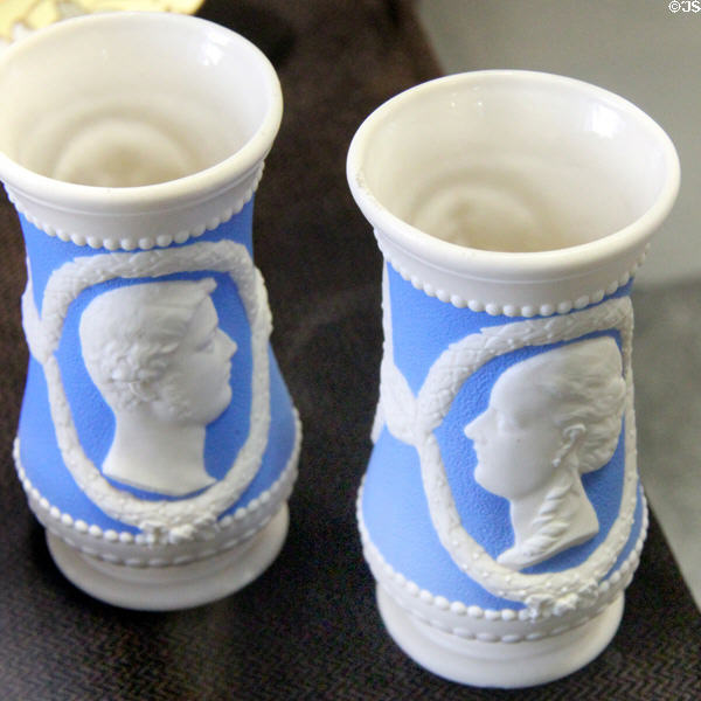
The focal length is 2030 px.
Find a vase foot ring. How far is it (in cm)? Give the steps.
Location: (499, 653)
Endpoints: (394, 639), (599, 651)
Span in the image = sqrt((599 - 394)**2 + (651 - 639)**2) = 205 px
True span ~ 5.0 cm
Depth = focal length * true span / span in the image = 2030 * 5.0 / 205 = 49.5 cm
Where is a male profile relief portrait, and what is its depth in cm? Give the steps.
Location: (159, 379)
Endpoints: (152, 283), (166, 493)
Span in the image = sqrt((166 - 152)**2 + (493 - 283)**2) = 210 px
True span ~ 4.8 cm
Depth = focal length * true span / span in the image = 2030 * 4.8 / 210 = 46.4 cm
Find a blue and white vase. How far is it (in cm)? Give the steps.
Location: (507, 366)
Endpoints: (498, 684), (516, 71)
Span in the image = sqrt((516 - 498)**2 + (684 - 71)**2) = 613 px
True span ~ 13.8 cm
Depth = focal length * true span / span in the image = 2030 * 13.8 / 613 = 45.7 cm
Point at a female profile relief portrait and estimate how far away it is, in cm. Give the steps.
Location: (550, 444)
Endpoints: (518, 568), (576, 341)
Span in the image = sqrt((576 - 518)**2 + (568 - 341)**2) = 234 px
True span ~ 5.1 cm
Depth = focal length * true span / span in the image = 2030 * 5.1 / 234 = 44.2 cm
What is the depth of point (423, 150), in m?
0.47
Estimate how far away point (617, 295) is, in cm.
42.9
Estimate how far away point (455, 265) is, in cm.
41.4
